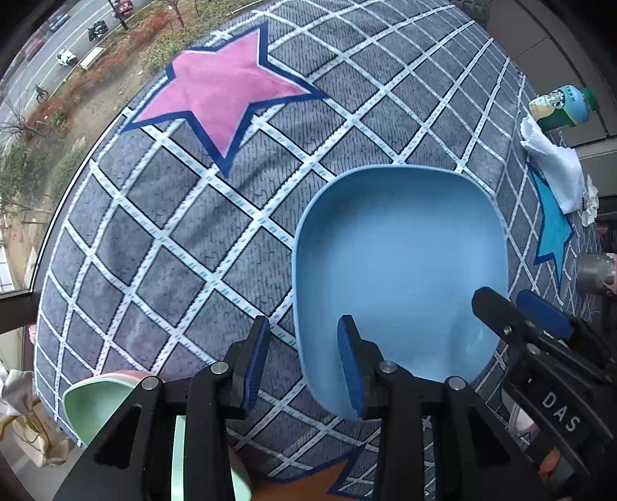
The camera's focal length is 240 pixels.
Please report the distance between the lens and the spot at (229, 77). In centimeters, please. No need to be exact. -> 10 cm
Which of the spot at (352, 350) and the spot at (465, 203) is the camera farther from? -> the spot at (465, 203)
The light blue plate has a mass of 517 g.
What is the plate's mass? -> 517 g
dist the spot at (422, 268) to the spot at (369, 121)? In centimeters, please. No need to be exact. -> 9 cm
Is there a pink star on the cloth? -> Yes, there is a pink star with a dark blue border.
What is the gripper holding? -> The gripper doesn't appear to be holding anything, though one finger is over the blue plate.
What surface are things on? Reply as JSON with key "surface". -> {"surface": "grey cloth with a white diamond grid and colored stars"}
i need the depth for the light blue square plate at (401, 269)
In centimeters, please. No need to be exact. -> 12 cm
